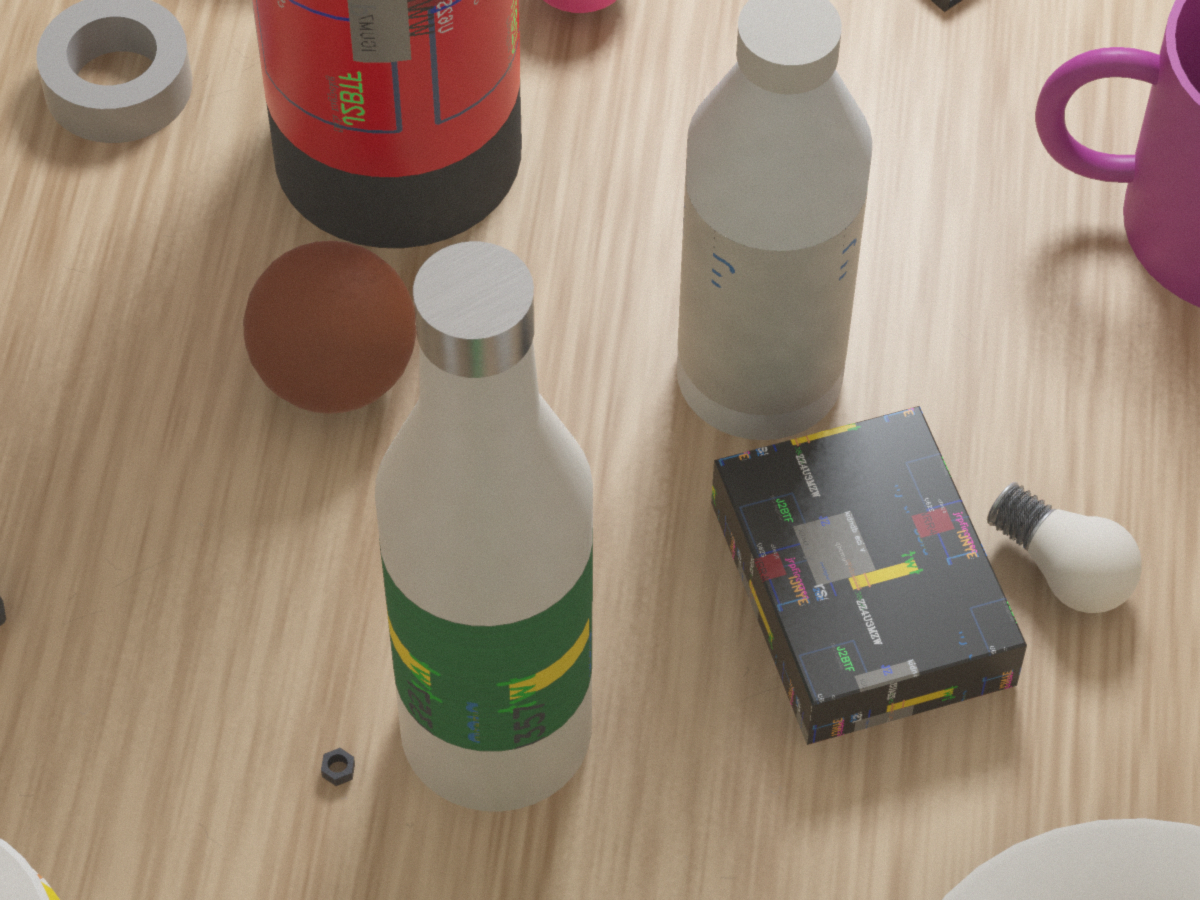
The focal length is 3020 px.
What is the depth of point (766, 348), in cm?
95.8
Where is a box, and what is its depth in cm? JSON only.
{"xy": [866, 574], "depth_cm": 94.3}
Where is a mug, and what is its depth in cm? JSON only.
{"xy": [1158, 151], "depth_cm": 100.0}
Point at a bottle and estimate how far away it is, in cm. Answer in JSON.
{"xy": [486, 548], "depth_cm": 80.5}
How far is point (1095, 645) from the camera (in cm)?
96.1
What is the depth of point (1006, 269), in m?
1.042
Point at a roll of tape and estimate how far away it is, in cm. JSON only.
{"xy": [124, 101], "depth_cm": 105.6}
